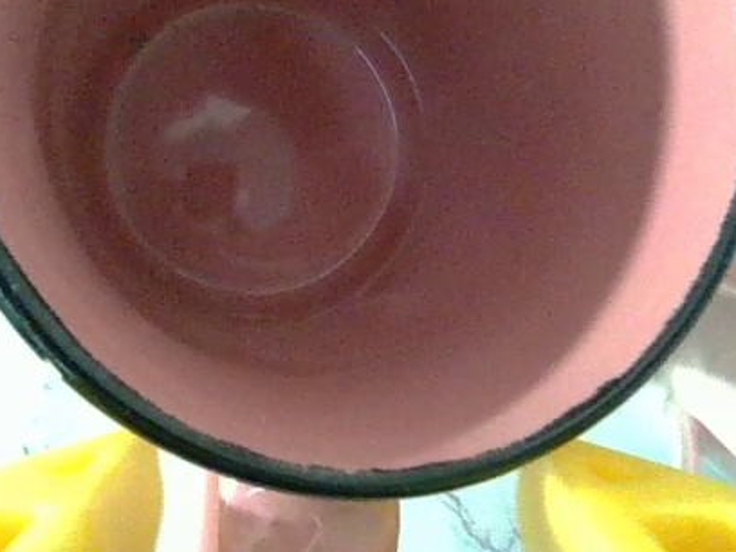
how far the pink mug seen at (x=338, y=116) from gripper fingers
10.0 centimetres.

